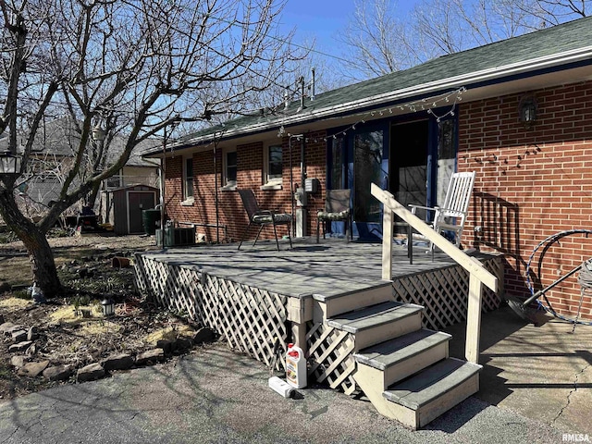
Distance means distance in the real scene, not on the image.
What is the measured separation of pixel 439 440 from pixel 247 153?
7.69 meters

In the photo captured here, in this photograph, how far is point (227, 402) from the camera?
289cm

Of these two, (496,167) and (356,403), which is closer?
(356,403)

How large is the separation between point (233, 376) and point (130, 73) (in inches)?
164

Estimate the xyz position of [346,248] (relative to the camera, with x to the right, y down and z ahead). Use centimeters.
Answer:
(75, 39, 621)

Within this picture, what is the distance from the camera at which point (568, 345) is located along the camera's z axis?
12.6 ft

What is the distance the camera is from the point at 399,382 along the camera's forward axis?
2.82m

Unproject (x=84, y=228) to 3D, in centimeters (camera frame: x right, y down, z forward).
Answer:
(-704, 20, 1399)

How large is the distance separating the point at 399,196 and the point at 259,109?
2.62m

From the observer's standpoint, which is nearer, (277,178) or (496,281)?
(496,281)

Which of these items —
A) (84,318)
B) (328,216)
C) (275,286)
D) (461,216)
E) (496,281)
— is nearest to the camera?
(496,281)

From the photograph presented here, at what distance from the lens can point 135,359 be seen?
3541 millimetres

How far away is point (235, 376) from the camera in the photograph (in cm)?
332

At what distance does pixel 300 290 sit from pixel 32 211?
13772 millimetres

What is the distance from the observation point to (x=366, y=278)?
3859 mm

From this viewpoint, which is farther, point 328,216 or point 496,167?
point 328,216

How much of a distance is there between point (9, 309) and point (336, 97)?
19.9 feet

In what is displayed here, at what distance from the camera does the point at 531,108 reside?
479 cm

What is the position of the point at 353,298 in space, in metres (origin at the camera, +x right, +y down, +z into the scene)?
(0.46, 0.61, 3.38)

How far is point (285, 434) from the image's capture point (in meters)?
2.50

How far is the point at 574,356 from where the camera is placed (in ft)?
11.8

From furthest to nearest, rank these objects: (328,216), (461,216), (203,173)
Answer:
1. (203,173)
2. (328,216)
3. (461,216)

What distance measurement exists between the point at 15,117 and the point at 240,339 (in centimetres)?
400
